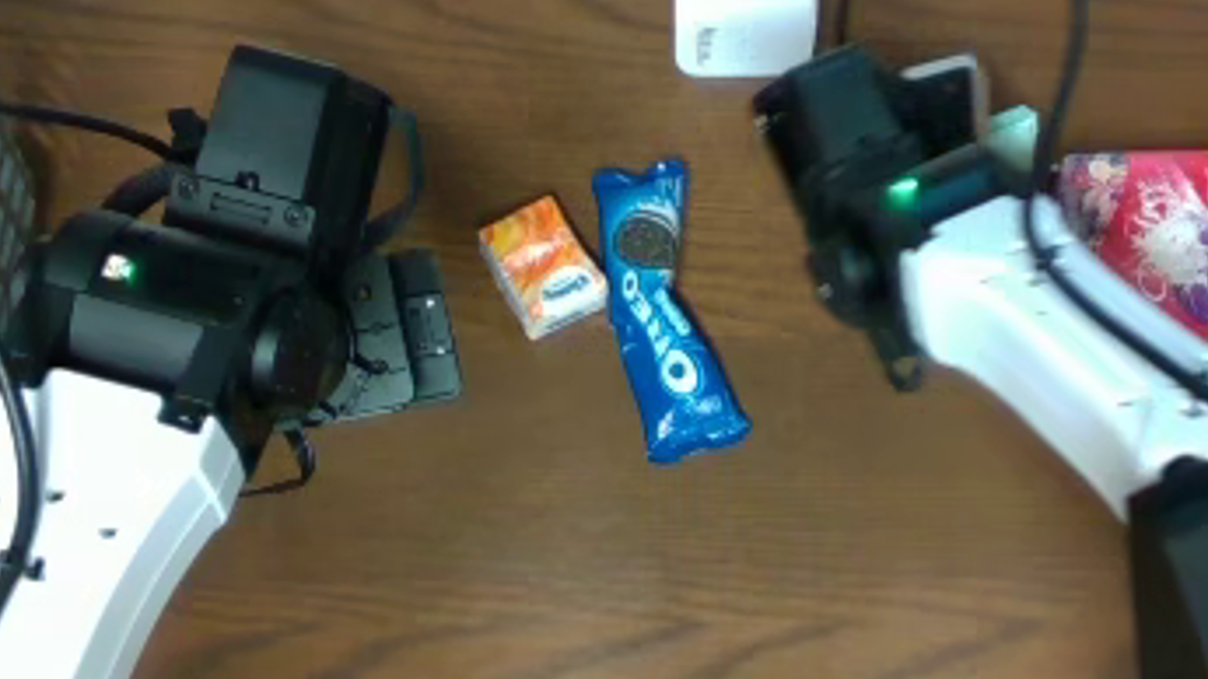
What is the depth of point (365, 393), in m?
0.658
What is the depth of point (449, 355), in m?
0.681
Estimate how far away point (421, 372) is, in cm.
68.0
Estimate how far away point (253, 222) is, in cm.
53.1
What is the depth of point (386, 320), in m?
0.658
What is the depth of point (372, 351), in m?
0.658
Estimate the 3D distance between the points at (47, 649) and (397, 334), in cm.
25.8
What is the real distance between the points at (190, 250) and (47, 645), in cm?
12.6
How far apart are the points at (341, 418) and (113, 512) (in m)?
0.215
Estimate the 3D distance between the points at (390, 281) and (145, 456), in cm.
22.2
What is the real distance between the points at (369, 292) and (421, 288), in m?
0.034
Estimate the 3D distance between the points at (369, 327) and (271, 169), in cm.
13.4
